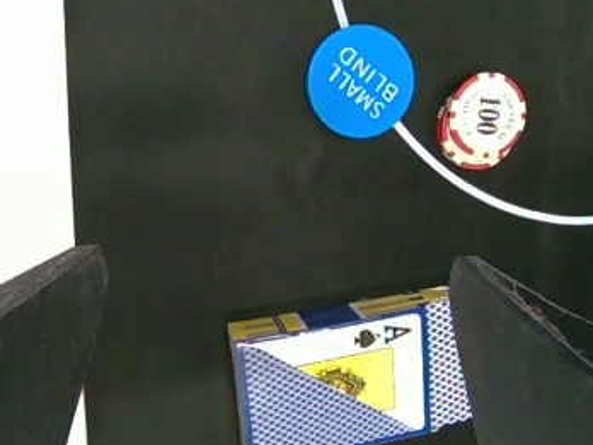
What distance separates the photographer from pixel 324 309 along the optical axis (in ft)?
1.040

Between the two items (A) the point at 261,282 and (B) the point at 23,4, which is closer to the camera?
(B) the point at 23,4

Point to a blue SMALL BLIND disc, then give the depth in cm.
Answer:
[360, 80], 29.7 cm

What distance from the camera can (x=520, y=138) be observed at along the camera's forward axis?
33.0 centimetres

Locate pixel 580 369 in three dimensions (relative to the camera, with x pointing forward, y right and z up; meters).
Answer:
(0.086, 0.036, -0.019)

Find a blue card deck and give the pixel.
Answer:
(343,379)

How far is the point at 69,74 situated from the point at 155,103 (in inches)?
1.44

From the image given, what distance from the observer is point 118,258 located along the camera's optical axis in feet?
0.957

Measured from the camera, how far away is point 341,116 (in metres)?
0.298

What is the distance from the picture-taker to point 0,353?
102 millimetres

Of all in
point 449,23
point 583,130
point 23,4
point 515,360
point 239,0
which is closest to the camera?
point 515,360

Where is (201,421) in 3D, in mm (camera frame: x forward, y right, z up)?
(319, -44, -93)

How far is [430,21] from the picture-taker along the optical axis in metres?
0.305

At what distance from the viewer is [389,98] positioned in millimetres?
302

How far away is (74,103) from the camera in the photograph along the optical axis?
0.273 meters

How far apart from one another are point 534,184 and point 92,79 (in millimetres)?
217

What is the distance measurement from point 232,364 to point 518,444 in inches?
8.76

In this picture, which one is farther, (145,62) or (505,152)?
(505,152)

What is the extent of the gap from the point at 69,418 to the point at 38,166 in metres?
0.166

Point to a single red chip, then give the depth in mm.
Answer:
[483, 121], 312 mm
